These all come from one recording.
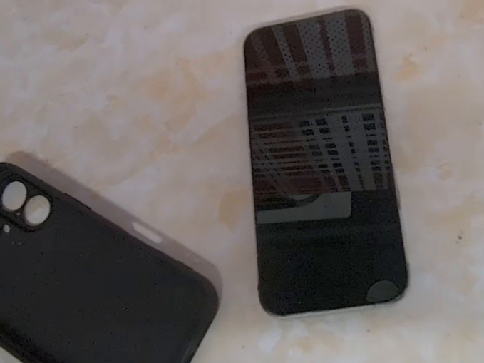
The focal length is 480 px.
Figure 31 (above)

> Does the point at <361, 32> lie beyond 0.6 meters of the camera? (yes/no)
No.
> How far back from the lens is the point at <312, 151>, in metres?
0.237 meters.
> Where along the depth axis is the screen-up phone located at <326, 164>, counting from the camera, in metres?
0.233 meters.
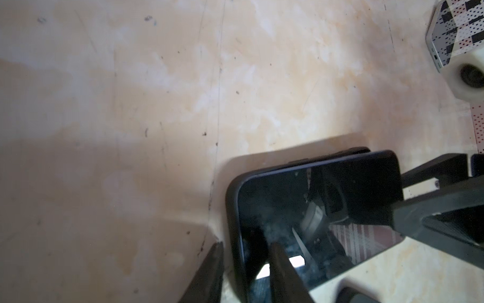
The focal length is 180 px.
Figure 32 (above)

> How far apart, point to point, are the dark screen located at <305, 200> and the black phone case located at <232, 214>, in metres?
0.046 meters.
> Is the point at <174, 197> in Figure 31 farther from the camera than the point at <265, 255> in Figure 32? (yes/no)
Yes.
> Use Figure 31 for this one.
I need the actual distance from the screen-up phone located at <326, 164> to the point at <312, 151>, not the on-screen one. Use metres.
0.009 meters.
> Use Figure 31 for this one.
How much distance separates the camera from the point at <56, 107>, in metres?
0.304 meters.
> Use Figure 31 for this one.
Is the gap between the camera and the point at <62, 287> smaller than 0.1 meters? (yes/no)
No.
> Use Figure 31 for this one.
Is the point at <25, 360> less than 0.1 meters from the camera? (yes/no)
No.
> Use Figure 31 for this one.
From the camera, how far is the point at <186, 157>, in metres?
0.268 meters.
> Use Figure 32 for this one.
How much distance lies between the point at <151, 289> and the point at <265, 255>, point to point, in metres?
0.057 meters.
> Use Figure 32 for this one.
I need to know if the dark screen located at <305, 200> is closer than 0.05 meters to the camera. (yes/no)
No.
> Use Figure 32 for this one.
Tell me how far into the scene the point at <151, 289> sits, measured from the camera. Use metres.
0.084 meters.
